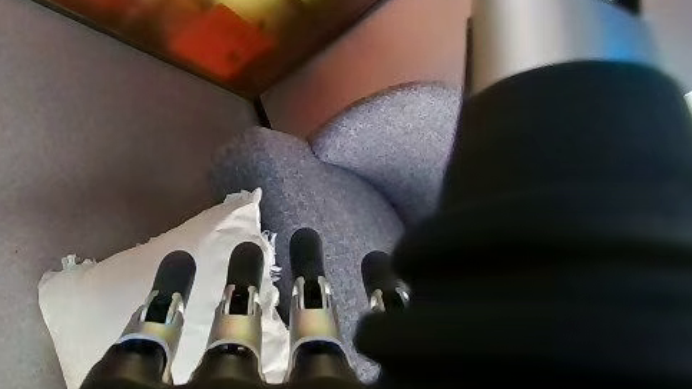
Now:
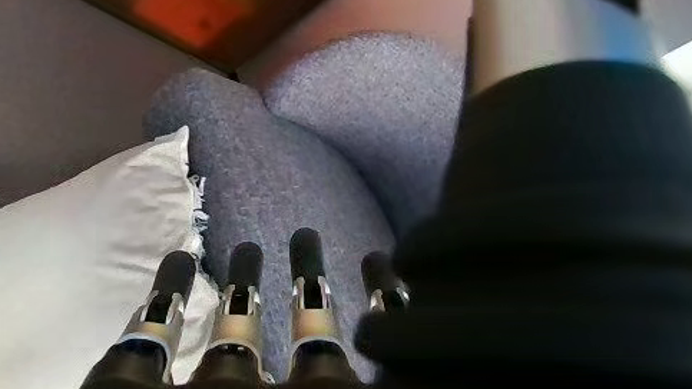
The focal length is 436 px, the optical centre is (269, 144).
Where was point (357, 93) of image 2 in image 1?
[396, 138]
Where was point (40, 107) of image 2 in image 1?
[100, 155]
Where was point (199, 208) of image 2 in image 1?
[274, 262]
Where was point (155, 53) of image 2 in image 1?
[188, 87]
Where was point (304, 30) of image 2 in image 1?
[326, 60]
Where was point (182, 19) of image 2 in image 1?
[212, 53]
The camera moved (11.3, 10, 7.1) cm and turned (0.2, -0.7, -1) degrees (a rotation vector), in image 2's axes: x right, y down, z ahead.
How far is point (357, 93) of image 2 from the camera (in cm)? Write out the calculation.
Match in image 1: (396, 138)
Lens distortion: small
With the camera's turn undone = (396, 138) rotated by (-0.2, 0.7, 1) degrees = (402, 142)
Disparity in y = 142 - 93 = 49 px
Pixels from centre = 142 - 144 = -2 px
Depth = (focal length * move down - pixels from centre * move ahead) / disparity = (436 * 10 - (-2) * 7.1) / 49 = (4360 - (-14.2)) / 49 = 4374.2 / 49 = 89.3 cm
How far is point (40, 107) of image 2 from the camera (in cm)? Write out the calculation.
Match in image 1: (100, 155)
Lens distortion: small
With the camera's turn undone = (100, 155) rotated by (-0.2, 0.7, 1) degrees = (106, 154)
Disparity in x = 106 - 40 = 66 px
Pixels from centre = 106 - 269 = -163 px
Depth = (focal length * move right - pixels from centre * move ahead) / disparity = (436 * 11.3 - (-163) * 7.1) / 66 = (4926.8 - (-1157.3)) / 66 = 6084.1 / 66 = 92.2 cm
